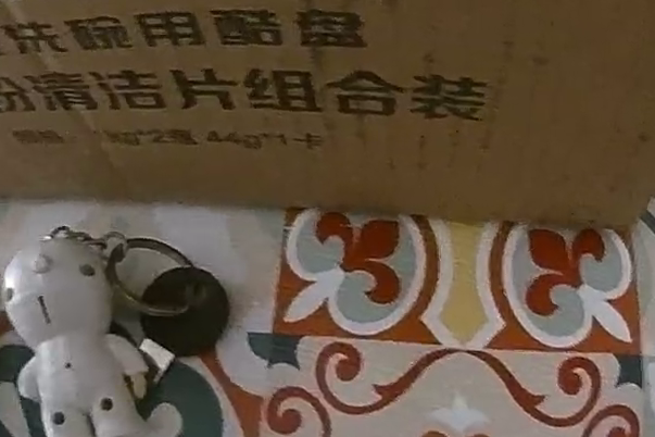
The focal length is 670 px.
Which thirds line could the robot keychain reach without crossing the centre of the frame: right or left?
Left
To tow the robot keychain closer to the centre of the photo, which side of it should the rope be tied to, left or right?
Right
